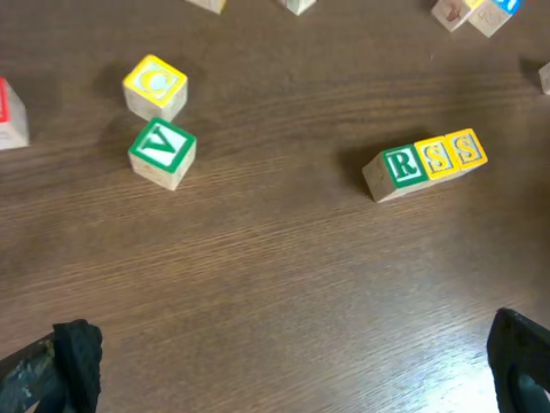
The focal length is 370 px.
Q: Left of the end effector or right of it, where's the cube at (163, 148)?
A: left
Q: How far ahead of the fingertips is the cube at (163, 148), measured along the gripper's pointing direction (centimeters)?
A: 15.0
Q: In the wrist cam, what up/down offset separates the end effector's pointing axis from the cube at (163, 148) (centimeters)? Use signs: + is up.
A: +0.4
